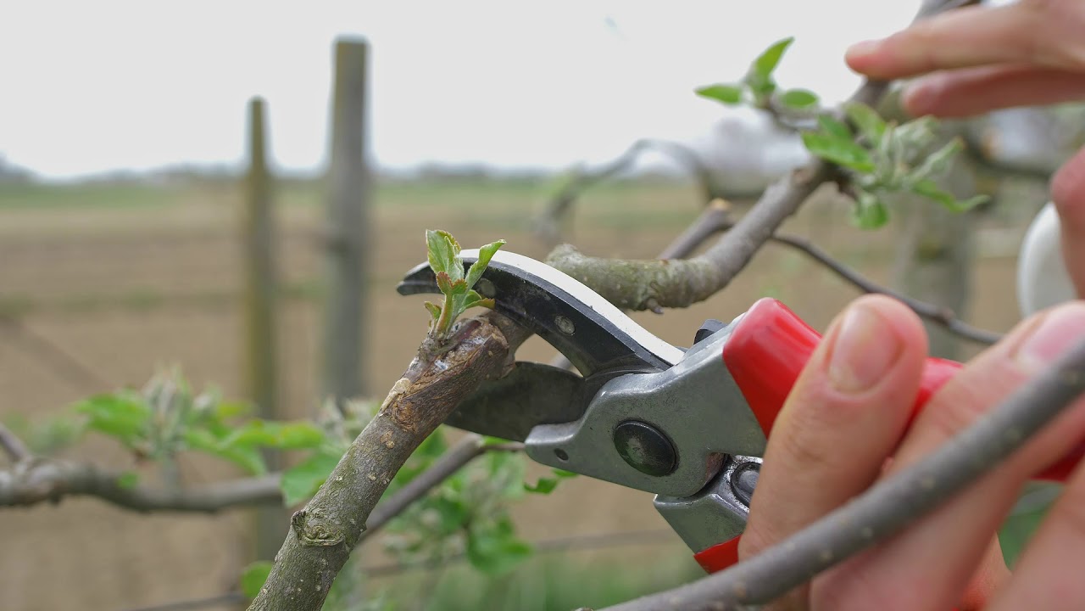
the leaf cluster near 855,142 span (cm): 8.8
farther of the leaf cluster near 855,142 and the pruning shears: leaf cluster
